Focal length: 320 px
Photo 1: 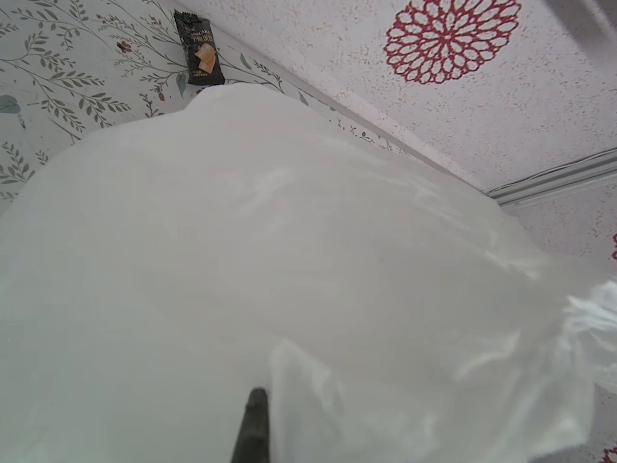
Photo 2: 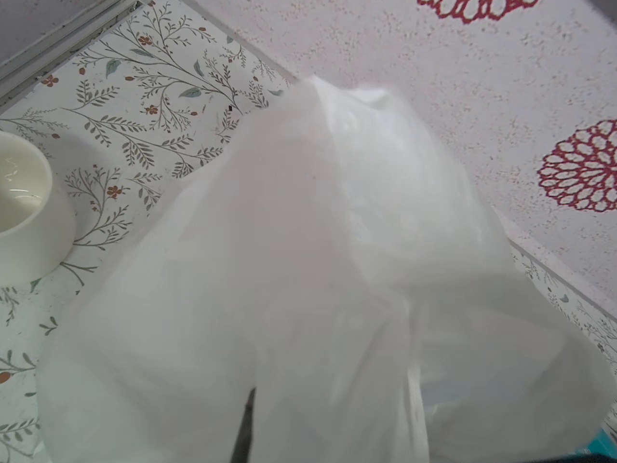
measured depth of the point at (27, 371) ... 9in.
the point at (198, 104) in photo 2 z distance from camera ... 16in.
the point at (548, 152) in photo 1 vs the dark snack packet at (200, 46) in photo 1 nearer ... The dark snack packet at (200, 46) in photo 1.
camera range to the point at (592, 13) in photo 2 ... 15in.
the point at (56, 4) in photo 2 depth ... 15in.
